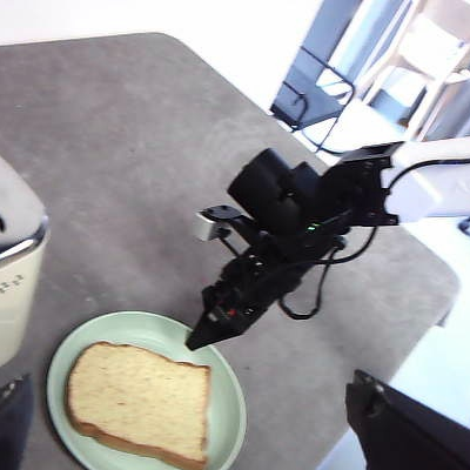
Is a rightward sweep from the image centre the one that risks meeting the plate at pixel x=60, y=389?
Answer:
no
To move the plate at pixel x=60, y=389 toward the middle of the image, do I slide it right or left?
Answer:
right
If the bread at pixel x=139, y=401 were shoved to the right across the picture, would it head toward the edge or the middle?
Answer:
the middle
